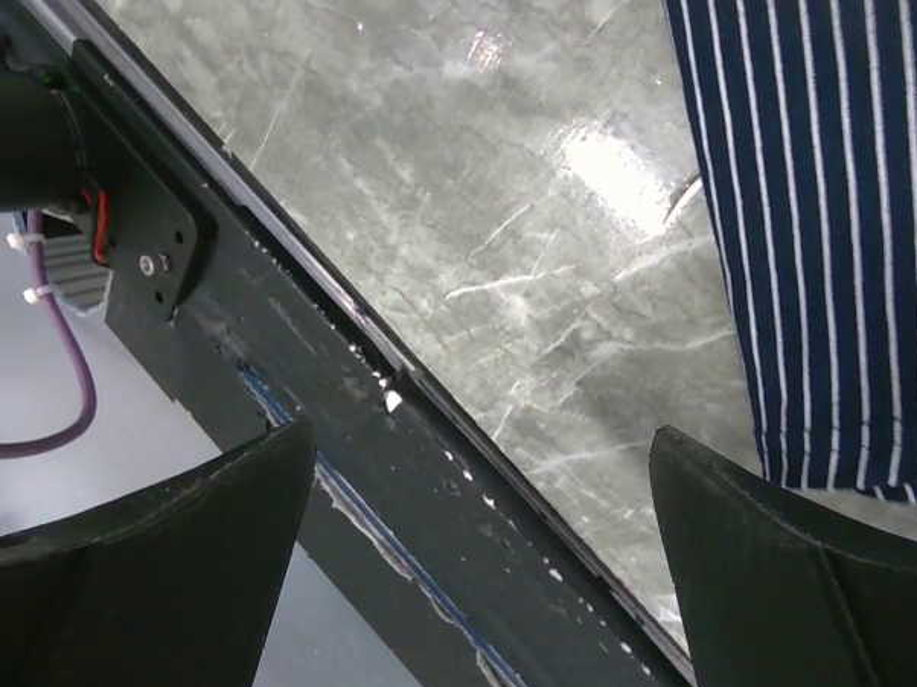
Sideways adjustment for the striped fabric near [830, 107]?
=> Right by 8.6 centimeters.
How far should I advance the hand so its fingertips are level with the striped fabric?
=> ~6.0 centimeters.
